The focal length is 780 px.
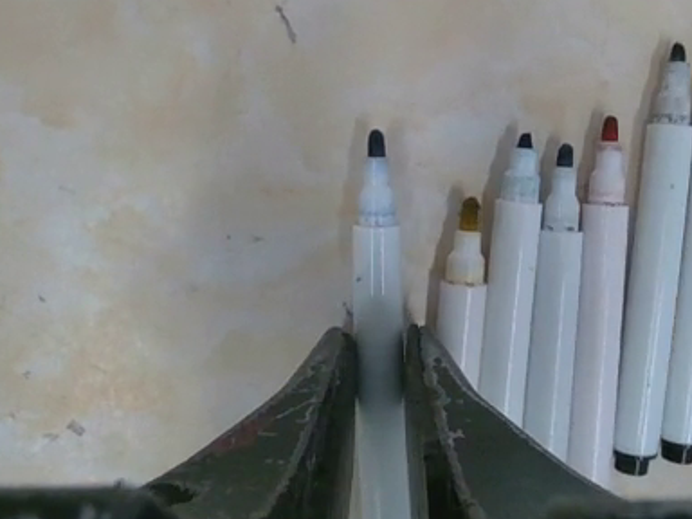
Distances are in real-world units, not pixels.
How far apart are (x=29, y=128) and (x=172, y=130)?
0.024 metres

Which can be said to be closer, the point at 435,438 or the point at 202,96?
the point at 435,438

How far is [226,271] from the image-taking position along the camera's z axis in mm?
148

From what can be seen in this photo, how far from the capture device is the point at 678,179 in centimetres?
15.1

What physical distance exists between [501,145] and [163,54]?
6.5cm

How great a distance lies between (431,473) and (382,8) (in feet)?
0.303

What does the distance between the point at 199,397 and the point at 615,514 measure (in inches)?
4.93

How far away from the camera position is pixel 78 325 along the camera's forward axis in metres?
0.147

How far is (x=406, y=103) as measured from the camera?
14.7cm

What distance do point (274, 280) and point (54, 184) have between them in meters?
0.043

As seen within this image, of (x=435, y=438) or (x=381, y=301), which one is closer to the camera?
(x=435, y=438)

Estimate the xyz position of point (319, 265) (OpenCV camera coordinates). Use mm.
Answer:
(-5, 1, 150)

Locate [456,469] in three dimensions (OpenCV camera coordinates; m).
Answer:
(0.012, 0.022, 0.083)

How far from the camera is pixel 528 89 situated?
14.9 centimetres

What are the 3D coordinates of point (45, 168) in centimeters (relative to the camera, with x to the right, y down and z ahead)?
(-5.3, -1.6, 14.2)

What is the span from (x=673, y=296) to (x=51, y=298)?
12.0cm

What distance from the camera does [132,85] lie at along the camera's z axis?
14.1 centimetres

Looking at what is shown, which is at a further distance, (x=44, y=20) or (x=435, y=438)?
(x=44, y=20)

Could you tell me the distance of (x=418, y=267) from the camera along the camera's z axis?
152 mm

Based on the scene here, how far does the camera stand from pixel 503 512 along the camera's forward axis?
0.227ft

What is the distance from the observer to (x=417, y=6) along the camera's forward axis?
0.473ft
